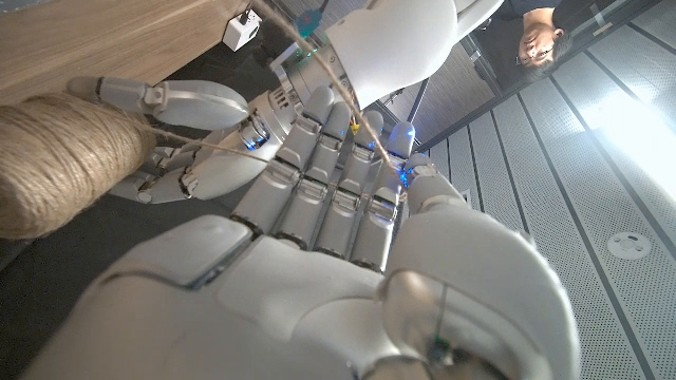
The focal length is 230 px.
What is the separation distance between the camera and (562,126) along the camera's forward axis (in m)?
1.45

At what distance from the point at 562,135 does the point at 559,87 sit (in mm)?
434

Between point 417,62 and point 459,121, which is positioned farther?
point 459,121

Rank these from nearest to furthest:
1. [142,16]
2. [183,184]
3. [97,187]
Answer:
[97,187] < [183,184] < [142,16]

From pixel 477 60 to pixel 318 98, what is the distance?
214.6cm

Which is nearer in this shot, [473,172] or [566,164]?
[566,164]

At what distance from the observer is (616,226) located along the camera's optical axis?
1.02m

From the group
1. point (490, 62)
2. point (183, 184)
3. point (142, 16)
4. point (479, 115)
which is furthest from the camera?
point (479, 115)

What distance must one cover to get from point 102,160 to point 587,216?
1.64 meters

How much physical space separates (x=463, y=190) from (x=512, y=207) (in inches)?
16.26

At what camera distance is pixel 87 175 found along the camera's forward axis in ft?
0.53

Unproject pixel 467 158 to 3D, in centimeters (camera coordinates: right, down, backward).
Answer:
(104.2, -30.3, -195.4)

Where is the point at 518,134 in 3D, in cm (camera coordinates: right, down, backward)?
(125.1, -41.9, -166.9)

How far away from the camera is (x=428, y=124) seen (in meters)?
2.29

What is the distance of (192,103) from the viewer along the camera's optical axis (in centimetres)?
17.5

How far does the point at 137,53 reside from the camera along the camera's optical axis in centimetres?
45.4

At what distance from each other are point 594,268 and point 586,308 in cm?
16.5

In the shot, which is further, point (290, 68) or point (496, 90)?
point (496, 90)

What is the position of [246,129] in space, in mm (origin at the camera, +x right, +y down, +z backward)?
(-88, -59, -216)

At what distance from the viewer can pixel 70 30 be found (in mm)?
316

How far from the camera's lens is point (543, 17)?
1.27 metres

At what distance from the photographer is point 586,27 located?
1.59m

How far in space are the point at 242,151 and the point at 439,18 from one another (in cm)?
19.9
